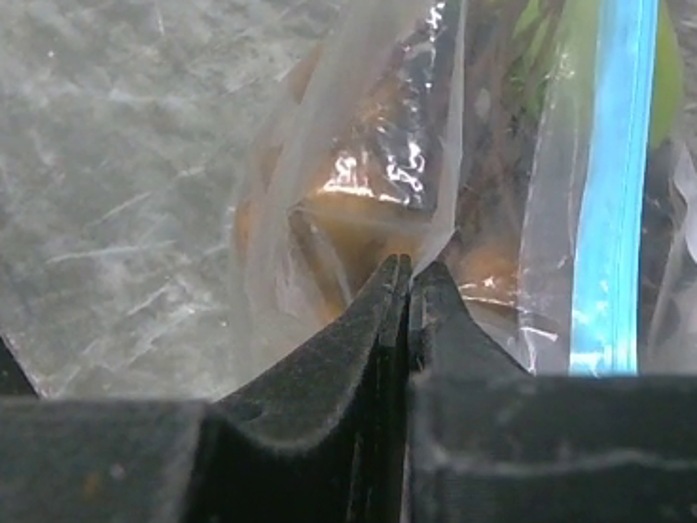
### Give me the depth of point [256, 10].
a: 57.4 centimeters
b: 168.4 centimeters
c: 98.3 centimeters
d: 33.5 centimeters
d: 33.5 centimeters

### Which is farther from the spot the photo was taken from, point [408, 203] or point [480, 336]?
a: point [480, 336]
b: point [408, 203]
b: point [408, 203]

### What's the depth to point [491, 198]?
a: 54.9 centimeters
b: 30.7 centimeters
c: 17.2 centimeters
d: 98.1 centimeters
c: 17.2 centimeters

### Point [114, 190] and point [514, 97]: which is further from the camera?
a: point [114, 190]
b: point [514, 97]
a: point [114, 190]

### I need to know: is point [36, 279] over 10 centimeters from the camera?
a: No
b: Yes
b: Yes

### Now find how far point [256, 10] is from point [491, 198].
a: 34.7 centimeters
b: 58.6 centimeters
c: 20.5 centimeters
c: 20.5 centimeters

